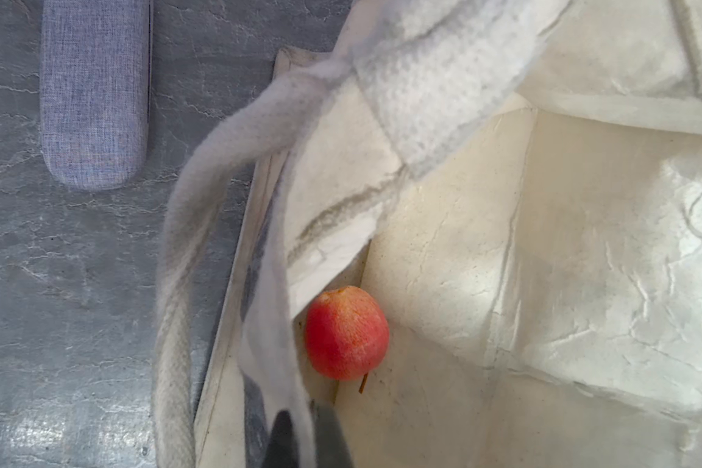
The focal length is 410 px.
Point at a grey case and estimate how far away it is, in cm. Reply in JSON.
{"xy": [97, 2], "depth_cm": 26.0}
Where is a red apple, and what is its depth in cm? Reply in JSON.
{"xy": [345, 337], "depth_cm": 28.1}
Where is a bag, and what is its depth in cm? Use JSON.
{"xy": [613, 223], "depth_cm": 23.5}
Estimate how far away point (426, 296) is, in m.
0.320
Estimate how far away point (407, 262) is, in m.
0.328
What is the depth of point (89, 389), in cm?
28.3
